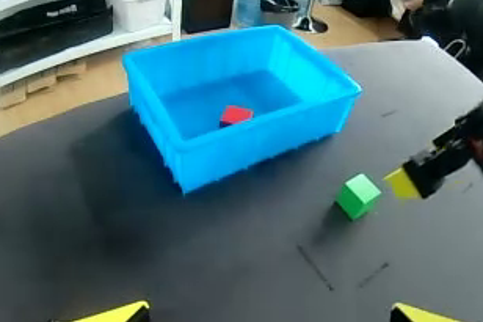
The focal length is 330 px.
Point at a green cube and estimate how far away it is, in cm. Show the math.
Location: (356, 197)
Edges: (343, 210), (371, 182)
Apparent span = √((371 - 343)² + (210 - 182)²) = 40 px
Actual span ≈ 4.0 cm
Depth = focal length × actual span / apparent span = 330 × 4.0 / 40 = 33.0 cm
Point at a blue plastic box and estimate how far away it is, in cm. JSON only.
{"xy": [262, 69], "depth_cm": 46.2}
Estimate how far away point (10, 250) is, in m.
0.237
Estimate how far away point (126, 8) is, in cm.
142.0
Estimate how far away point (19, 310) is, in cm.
20.9
